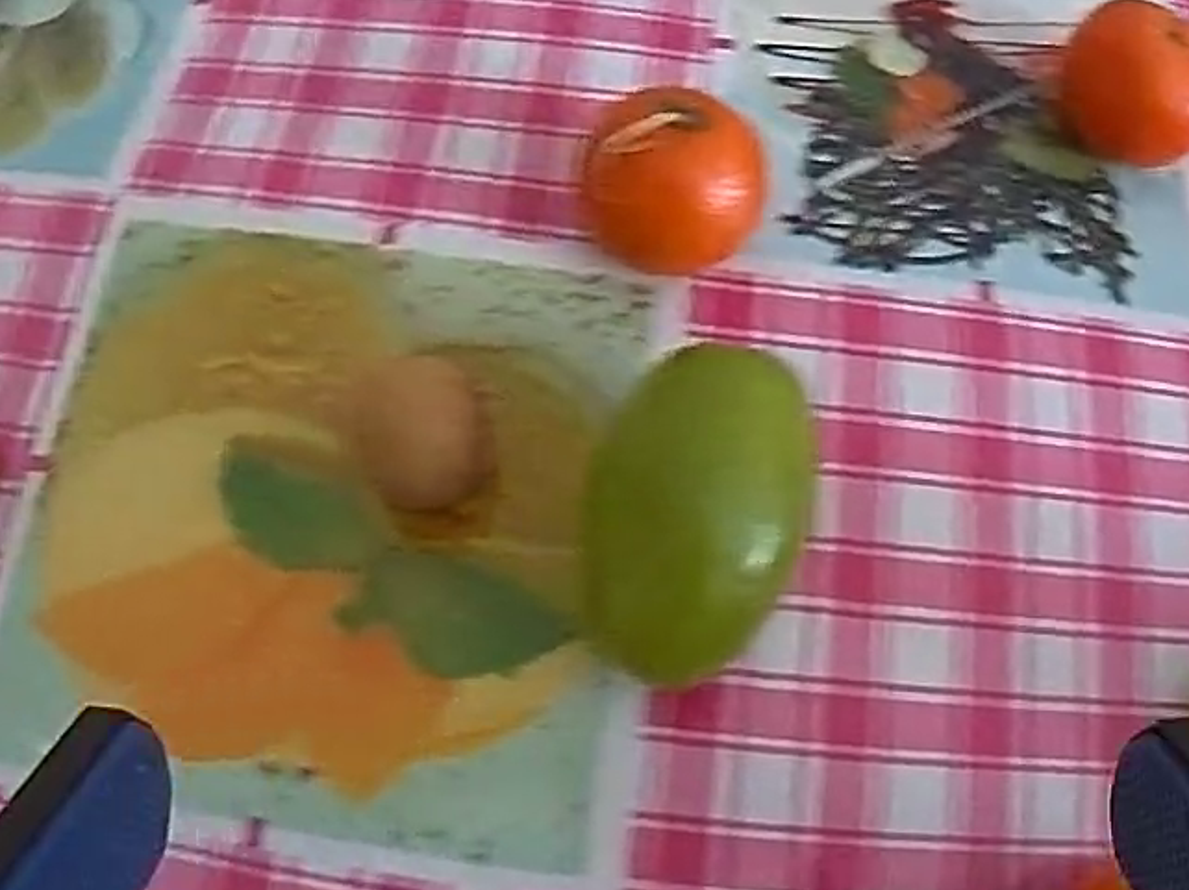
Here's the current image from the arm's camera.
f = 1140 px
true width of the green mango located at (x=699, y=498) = 1.4 inches.
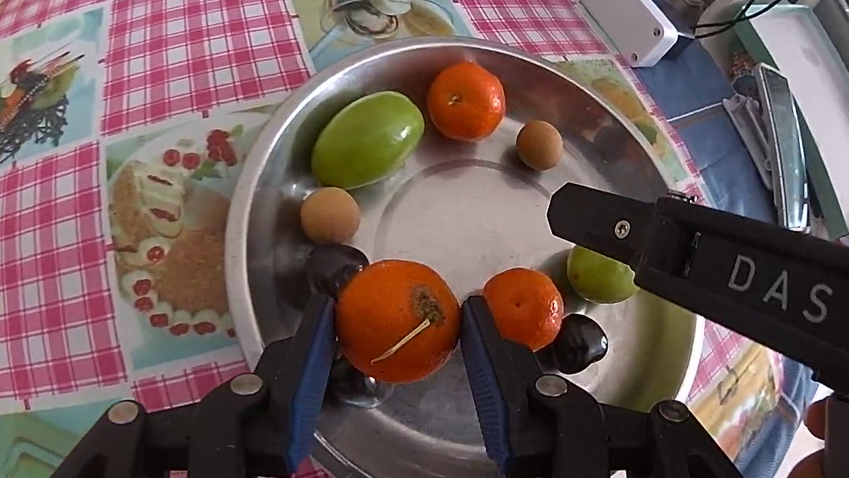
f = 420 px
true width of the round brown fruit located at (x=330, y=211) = 1.0 inches.
